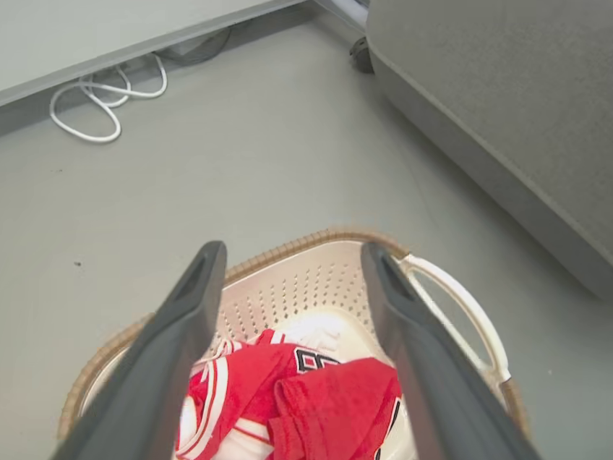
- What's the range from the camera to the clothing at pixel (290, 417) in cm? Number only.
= 31.3
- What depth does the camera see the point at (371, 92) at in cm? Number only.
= 64.2
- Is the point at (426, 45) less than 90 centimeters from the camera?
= Yes.
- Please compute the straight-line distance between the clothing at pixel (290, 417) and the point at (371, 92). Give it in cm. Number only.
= 54.8
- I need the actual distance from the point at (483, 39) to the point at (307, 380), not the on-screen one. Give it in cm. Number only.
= 39.2
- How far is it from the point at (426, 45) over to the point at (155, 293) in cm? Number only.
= 44.8
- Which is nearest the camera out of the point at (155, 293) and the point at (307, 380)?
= point at (307, 380)
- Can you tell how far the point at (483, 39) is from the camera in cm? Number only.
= 36.2
